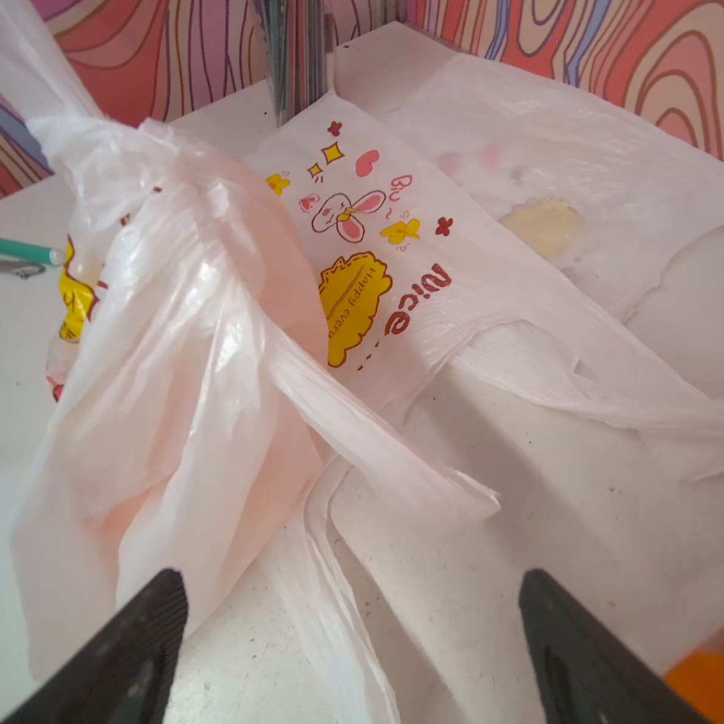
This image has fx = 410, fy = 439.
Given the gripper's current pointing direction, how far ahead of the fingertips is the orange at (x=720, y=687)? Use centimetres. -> Around 2.6 centimetres to go.
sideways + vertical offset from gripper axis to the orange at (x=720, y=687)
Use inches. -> Go 5.6 inches right and 3.4 inches down.
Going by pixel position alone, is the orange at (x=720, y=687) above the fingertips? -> No.
